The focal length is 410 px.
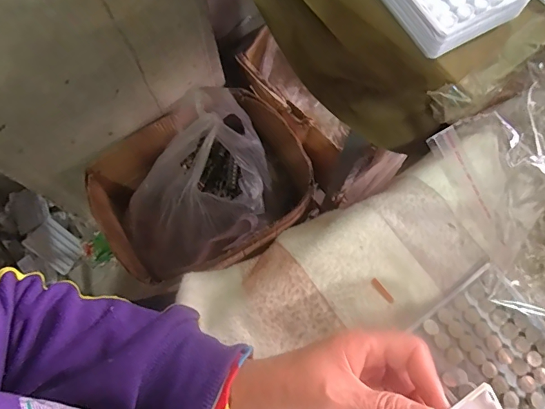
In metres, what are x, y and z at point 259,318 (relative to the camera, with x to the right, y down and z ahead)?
(-0.010, 0.087, 0.316)

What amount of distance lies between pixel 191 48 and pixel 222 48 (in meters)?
0.422

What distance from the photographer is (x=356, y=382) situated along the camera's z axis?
235 millimetres

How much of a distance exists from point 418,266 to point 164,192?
523 mm

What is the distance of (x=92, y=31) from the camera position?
60.9 cm

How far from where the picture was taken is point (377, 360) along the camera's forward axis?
0.249 m

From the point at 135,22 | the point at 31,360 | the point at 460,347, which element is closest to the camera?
the point at 31,360

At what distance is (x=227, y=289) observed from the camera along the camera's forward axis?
1.216ft

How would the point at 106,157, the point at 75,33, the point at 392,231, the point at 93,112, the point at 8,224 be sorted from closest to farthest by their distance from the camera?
the point at 392,231 → the point at 75,33 → the point at 93,112 → the point at 106,157 → the point at 8,224

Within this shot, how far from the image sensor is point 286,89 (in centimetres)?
100.9

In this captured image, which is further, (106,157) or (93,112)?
(106,157)

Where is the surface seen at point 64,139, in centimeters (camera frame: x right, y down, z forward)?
(-37.6, -11.9, 74.6)

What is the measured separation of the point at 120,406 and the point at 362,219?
0.714ft

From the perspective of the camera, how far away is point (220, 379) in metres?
0.251

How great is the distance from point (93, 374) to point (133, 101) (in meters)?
0.644

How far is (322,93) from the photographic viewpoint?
20.19 inches

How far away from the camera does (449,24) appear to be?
31.4 cm

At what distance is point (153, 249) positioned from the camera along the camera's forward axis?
84.7cm

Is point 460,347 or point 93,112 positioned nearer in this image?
point 460,347

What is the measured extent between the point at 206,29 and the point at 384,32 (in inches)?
18.93

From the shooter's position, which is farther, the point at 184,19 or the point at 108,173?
the point at 108,173

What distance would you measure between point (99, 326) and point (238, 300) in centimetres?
10.6

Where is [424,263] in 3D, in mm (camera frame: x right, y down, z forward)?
(119, 46, 323)
